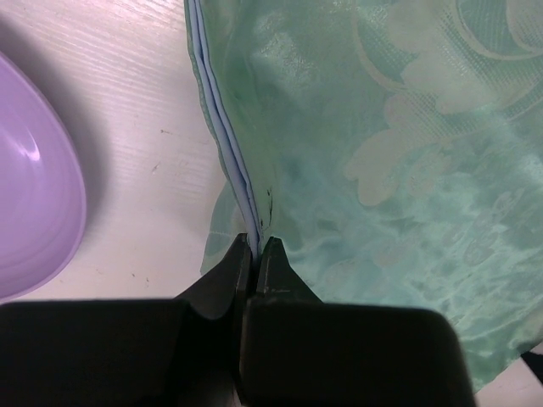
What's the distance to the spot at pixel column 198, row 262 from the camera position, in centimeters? That's 26.6 cm.
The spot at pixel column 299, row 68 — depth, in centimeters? About 18.9 cm.
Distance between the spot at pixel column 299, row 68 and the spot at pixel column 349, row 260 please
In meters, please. About 0.157 m apart.
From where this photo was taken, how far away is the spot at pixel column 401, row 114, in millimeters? About 210 mm.
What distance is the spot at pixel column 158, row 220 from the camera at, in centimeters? 24.0 cm from the camera.
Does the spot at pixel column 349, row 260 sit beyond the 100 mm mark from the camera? yes
